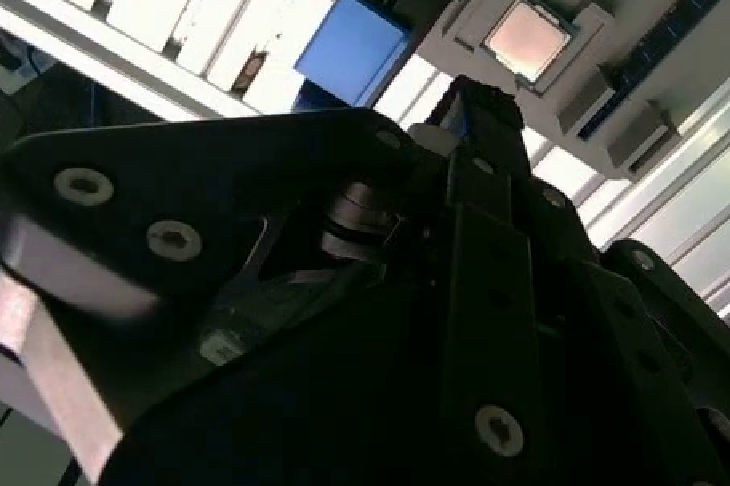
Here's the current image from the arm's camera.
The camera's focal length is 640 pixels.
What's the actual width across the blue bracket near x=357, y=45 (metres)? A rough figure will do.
0.02 m wide.
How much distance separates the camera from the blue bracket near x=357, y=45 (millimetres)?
Its depth is about 166 mm.
